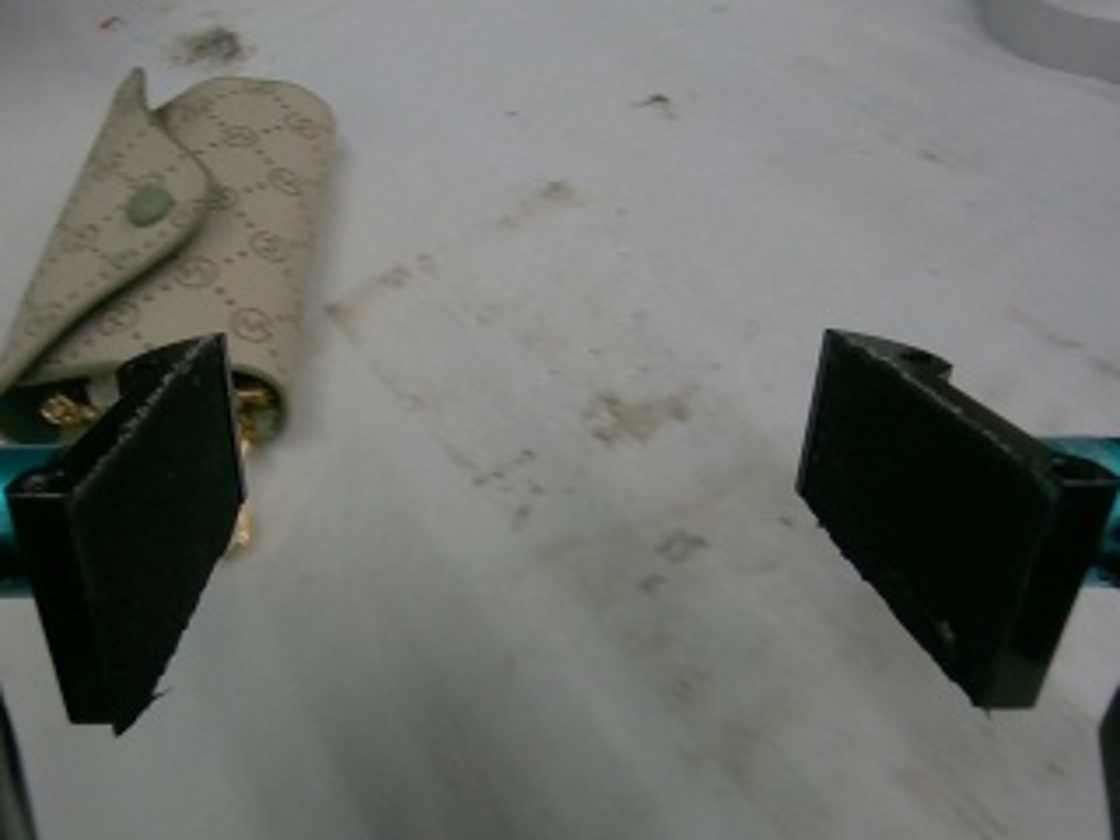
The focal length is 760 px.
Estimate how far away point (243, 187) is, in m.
0.18
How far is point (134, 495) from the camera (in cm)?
8.0
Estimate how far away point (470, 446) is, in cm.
15.9
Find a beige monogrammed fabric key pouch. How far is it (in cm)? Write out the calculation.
Pixel: (176, 260)
Edges: (51, 244), (303, 288)
Span in the image = sqrt((303 - 51)^2 + (288 - 244)^2) = 256 px
True span: about 5.6 cm
Depth = focal length * true span / span in the image = 760 * 5.6 / 256 = 16.6 cm
